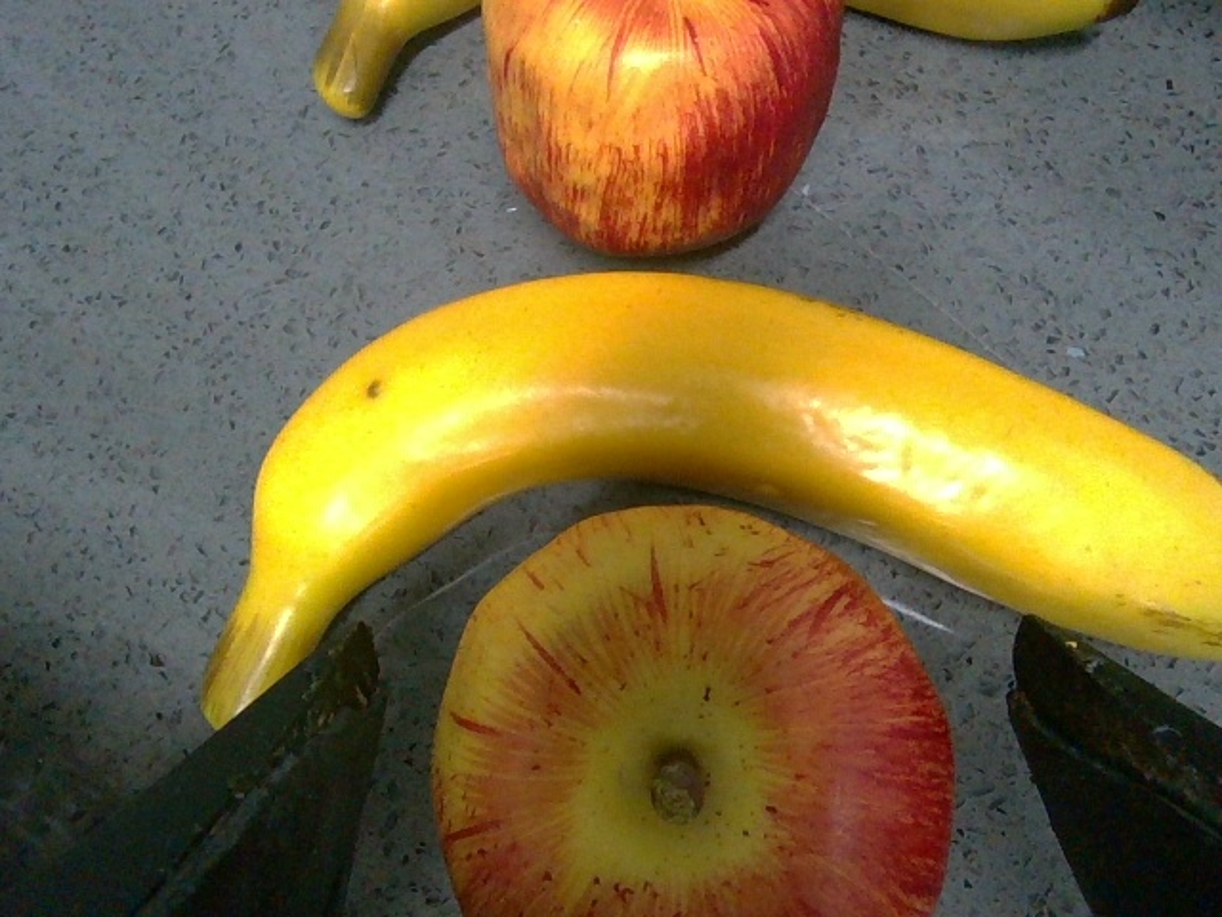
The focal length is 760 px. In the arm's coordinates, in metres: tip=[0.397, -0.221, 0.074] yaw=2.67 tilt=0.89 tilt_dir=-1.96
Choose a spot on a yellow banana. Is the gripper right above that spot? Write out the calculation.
Yellow banana: at (726, 411)
Spot straight below the gripper: (676, 630)
Error right in the picture ≈ 0.010 m
Error up in the picture ≈ 0.041 m
Picture right, in the arm's axes = (cos(yaw), sin(yaw)) = (cos(2.67), sin(2.67)) = (-0.891, 0.454)
Picture up, in the arm's axes = (-sin(yaw), cos(yaw)) = (-0.454, -0.891)
Move = error right × picture right + error up × picture up = 0.010 × (-0.891, 0.454) + 0.041 × (-0.454, -0.891) = (-0.028, -0.032) m
Goal = tip + move = (0.397, -0.221) + (-0.028, -0.032) = (0.369, -0.253) m
Length of the move = √((-0.028)² + (-0.032)²) = 0.043 m
Lined up (within 0.02 m)? 0.043 ≥ 0.02, so no
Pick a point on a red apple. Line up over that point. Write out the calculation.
Red apple: at (695, 736)
Spot straight below the gripper: (676, 630)
Error right in the picture ≈ 0.002 m
Error up in the picture ≈ -0.013 m
Picture right, in the arm's axes = (cos(yaw), sin(yaw)) = (cos(2.67), sin(2.67)) = (-0.891, 0.454)
Picture up, in the arm's axes = (-sin(yaw), cos(yaw)) = (-0.454, -0.891)
Move = error right × picture right + error up × picture up = 0.002 × (-0.891, 0.454) + (-0.013) × (-0.454, -0.891) = (0.004, 0.012) m
Goal = tip + move = (0.397, -0.221) + (0.004, 0.012) = (0.401, -0.209) m
Length of the move = √(0.004² + 0.012²) = 0.013 m
Lined up before the move (within 0.02 m)? 0.013 < 0.02, so yes
